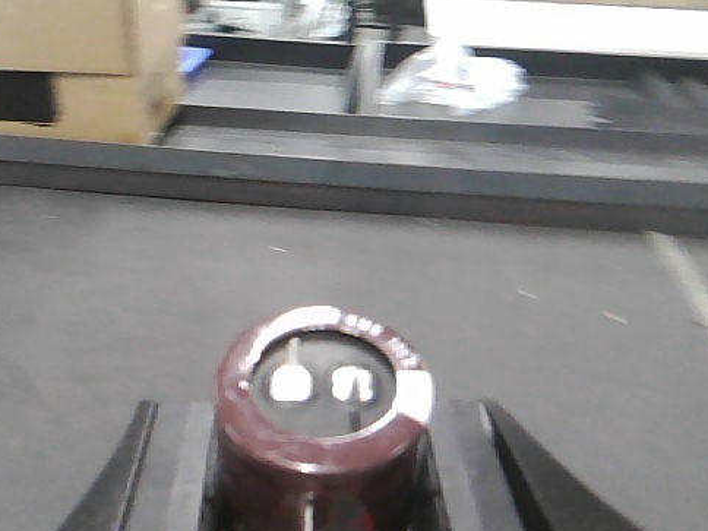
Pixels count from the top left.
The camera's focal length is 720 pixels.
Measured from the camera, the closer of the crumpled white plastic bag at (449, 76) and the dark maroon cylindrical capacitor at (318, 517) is the dark maroon cylindrical capacitor.
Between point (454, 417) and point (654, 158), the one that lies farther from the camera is point (654, 158).
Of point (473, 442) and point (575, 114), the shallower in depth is point (473, 442).
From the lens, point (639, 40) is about 206.4 cm away.
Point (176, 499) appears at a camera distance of 8.9 cm.
